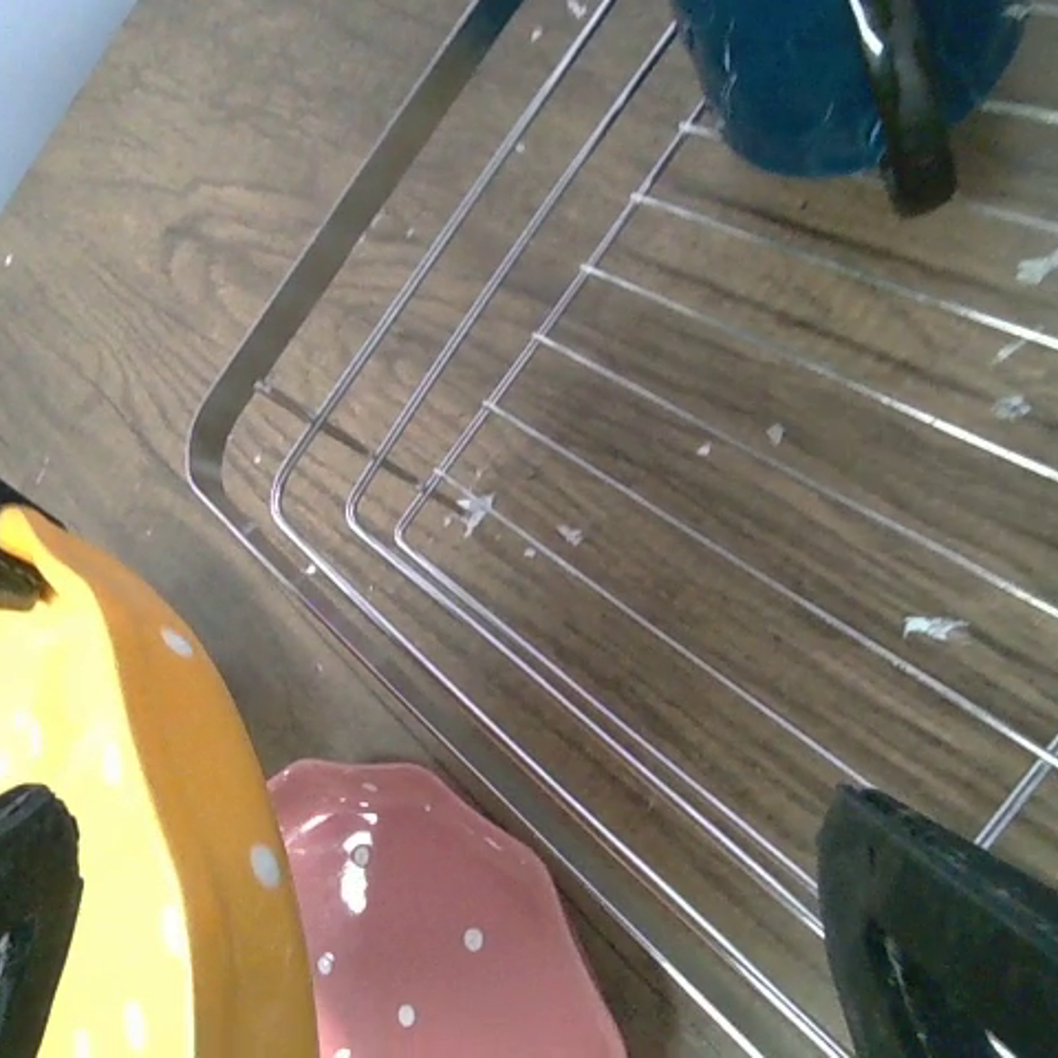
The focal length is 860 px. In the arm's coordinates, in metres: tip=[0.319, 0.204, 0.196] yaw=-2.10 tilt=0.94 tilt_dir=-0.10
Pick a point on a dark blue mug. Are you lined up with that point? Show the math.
Dark blue mug: pixel (825, 89)
Going straight down, the gripper lands at: (765, 862)
Offset right in the image ≈ 0.055 m
Offset up in the image ≈ 0.195 m
Image right, in the arm's axes = (cos(yaw), sin(yaw)) = (cos(-2.10), sin(-2.10)) = (-0.505, -0.863)
Image up, in the arm's axes = (-sin(yaw), cos(yaw)) = (0.863, -0.505)
Move = offset right · image right + offset up · image up = 0.055 · (-0.505, -0.863) + 0.195 · (0.863, -0.505) = (0.141, -0.146) m
Target = tip + move = (0.319, 0.204) + (0.141, -0.146) = (0.460, 0.058) m
Length of the move = √(0.141² + (-0.146)²) = 0.203 m
Lined up (within 0.02 m)? 0.203 ≥ 0.02, so no
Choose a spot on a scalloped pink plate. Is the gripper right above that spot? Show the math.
Scalloped pink plate: pixel (439, 926)
Going straight down, the gripper lands at: (765, 862)
Offset right in the image ≈ -0.101 m
Offset up in the image ≈ -0.019 m
Image right, in the arm's axes = (cos(yaw), sin(yaw)) = (cos(-2.10), sin(-2.10)) = (-0.505, -0.863)
Image up, in the arm's axes = (-sin(yaw), cos(yaw)) = (0.863, -0.505)
Move = offset right · image right + offset up · image up = -0.101 · (-0.505, -0.863) + (-0.019) · (0.863, -0.505) = (0.035, 0.097) m
Target = tip + move = (0.319, 0.204) + (0.035, 0.097) = (0.354, 0.301) m
Length of the move = √(0.035² + 0.097²) = 0.103 m
Lined up (within 0.02 m)? 0.103 ≥ 0.02, so no
